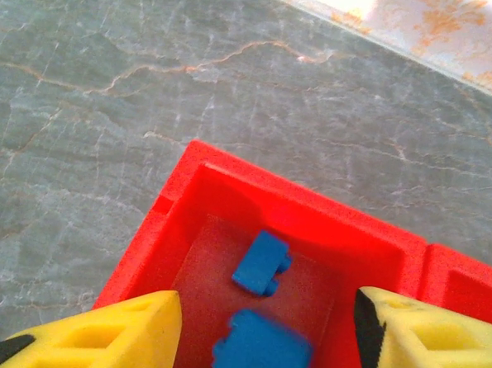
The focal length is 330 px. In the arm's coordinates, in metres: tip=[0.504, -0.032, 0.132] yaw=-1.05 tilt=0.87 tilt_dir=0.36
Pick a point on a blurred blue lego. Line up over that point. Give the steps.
Blurred blue lego: pixel (260, 349)
Spot straight below the gripper: (240, 312)
Offset right in the image ≈ 0.009 m
Offset up in the image ≈ -0.015 m
Image right, in the arm's axes = (cos(yaw), sin(yaw)) = (cos(-1.05), sin(-1.05)) = (0.498, -0.867)
Image up, in the arm's axes = (-sin(yaw), cos(yaw)) = (0.867, 0.498)
Move = offset right × image right + offset up × image up = 0.009 × (0.498, -0.867) + (-0.015) × (0.867, 0.498) = (-0.009, -0.015) m
Goal = tip + move = (0.504, -0.032) + (-0.009, -0.015) = (0.495, -0.047) m
Length of the move = √((-0.009)² + (-0.015)²) = 0.017 m
Lined up already (within 0.02 m)? 0.017 < 0.02, so yes
